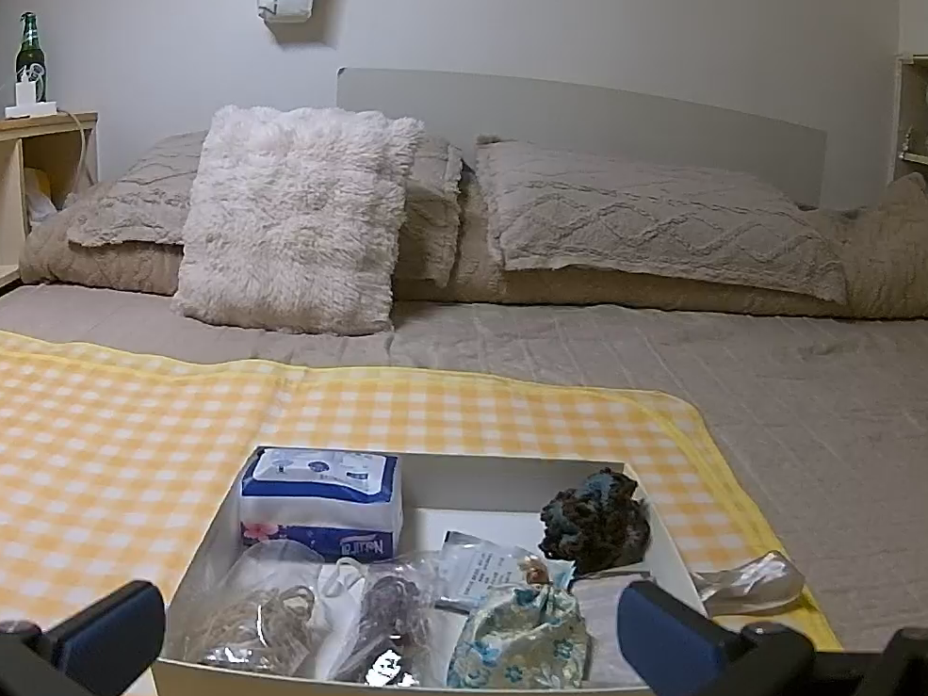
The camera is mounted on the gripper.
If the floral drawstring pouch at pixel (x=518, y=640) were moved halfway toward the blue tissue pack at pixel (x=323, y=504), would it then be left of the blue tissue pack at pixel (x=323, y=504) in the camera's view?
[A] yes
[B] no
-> [B]
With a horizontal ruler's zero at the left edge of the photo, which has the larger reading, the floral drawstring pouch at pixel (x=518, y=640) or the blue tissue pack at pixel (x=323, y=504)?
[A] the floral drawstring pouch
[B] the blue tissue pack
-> [A]
